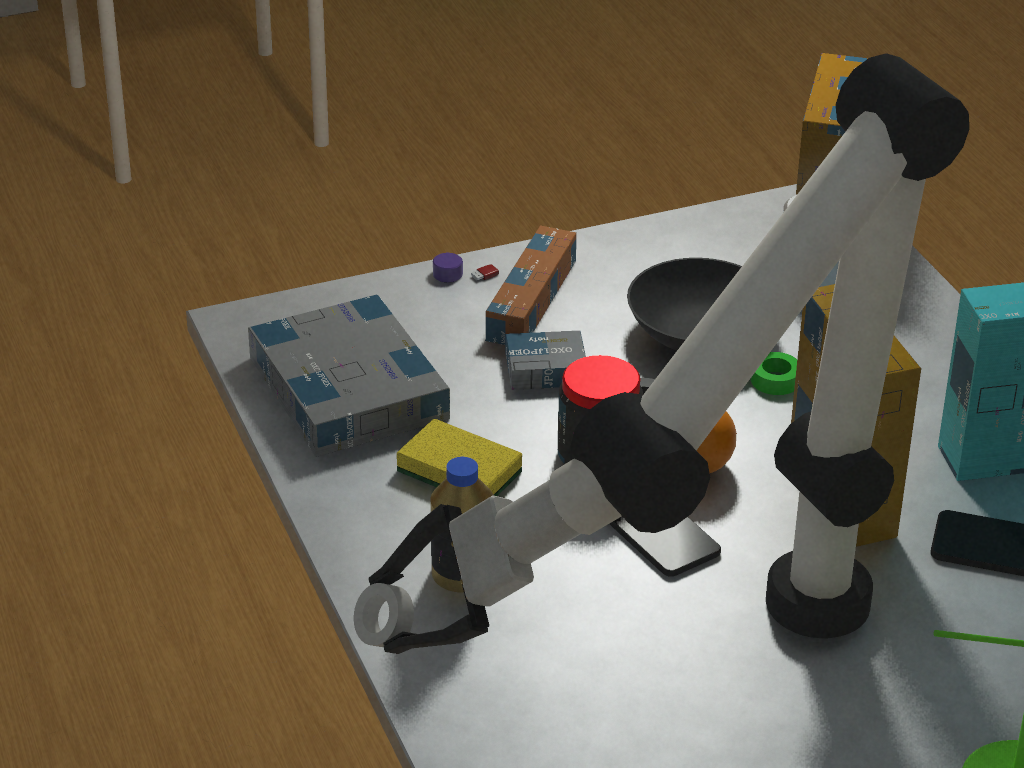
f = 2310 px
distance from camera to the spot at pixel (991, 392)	8 feet
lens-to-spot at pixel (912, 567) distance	8 feet
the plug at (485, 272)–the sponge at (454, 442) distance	1 foot
